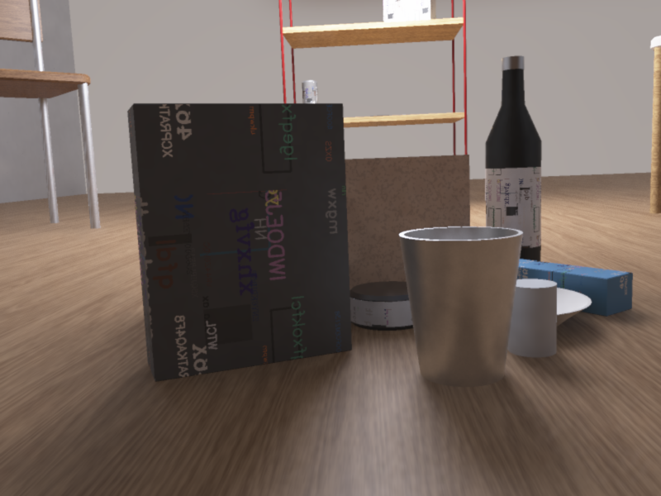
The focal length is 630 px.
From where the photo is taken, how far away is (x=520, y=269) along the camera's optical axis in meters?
0.719

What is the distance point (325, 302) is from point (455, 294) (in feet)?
0.453

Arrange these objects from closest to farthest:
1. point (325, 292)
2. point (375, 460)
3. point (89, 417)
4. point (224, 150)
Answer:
point (375, 460)
point (89, 417)
point (224, 150)
point (325, 292)

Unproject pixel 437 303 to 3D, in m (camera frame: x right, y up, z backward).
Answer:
(0.077, -0.040, -0.448)

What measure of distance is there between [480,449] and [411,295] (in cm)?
13.9

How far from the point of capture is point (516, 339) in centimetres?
52.4

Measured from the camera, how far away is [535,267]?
0.711 m

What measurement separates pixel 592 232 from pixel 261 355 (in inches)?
39.90

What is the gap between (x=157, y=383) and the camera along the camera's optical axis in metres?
0.490

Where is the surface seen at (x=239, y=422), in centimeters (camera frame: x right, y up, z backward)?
(-6.0, -11.4, -41.0)

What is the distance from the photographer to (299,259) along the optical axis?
0.528 m

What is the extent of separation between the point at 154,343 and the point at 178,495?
0.616 feet

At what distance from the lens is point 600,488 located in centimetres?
31.1

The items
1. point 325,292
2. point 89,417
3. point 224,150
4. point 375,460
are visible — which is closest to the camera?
point 375,460

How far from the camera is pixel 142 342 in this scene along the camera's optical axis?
24.03 inches

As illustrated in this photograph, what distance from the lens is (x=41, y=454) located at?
374 mm

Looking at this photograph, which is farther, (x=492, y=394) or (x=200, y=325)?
(x=200, y=325)

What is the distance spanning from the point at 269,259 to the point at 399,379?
0.470 feet

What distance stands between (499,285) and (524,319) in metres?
0.090

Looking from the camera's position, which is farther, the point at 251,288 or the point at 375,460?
the point at 251,288

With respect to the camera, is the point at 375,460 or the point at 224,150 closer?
the point at 375,460

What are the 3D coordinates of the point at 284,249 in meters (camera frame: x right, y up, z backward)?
(-0.038, -0.001, -0.522)

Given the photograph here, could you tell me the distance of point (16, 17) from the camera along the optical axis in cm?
207.5
